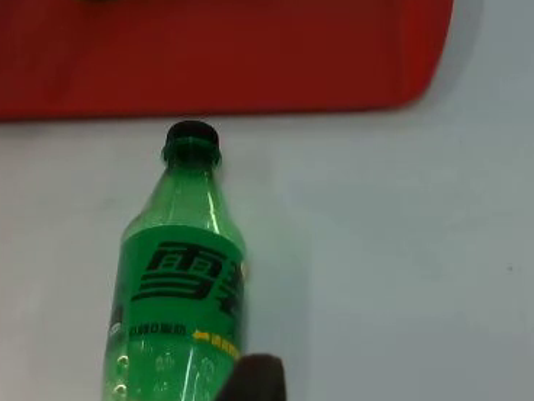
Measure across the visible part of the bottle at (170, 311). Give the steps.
Physical size ≈ 5.6 cm
Opposite edges: (114, 304), (239, 321)
Size in the image = √((239 − 114)² + (321 − 304)²) = 126 px
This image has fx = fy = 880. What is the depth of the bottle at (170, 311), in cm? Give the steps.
Depth = focal length × physical size ÷ size in the image = 880 × 5.6 ÷ 126 = 39.1 cm
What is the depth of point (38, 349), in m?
0.44
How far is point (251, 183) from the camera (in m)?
0.50
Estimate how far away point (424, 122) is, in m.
0.53
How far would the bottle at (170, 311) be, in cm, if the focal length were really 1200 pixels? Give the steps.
Depth = focal length × physical size ÷ size in the image = 1200 × 5.6 ÷ 126 = 53.3 cm
